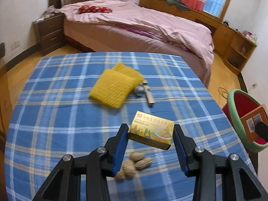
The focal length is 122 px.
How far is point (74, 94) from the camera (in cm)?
23.3
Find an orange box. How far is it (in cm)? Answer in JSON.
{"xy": [250, 125], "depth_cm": 13.0}
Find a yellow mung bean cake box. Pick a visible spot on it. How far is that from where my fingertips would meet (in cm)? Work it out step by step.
Where the fingertips would meet: pixel (151, 127), depth ≈ 13.1 cm
Yellow mung bean cake box: pixel (151, 132), depth ≈ 10.6 cm
Forward = object depth - fingertip depth = 10.6 - 13.1 = -2.5 cm
Right of the fingertips ≈ 0.0 cm
Down from the fingertips ≈ -0.1 cm
Distance = √(forward² + right² + down²) = √((-2.5)² + 0.0² + (-0.1)²) = 2.5 cm
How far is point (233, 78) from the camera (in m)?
1.914
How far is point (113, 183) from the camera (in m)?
0.139
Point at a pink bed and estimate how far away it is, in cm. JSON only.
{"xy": [143, 28], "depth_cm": 88.2}
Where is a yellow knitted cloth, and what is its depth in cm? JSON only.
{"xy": [116, 87], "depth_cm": 23.9}
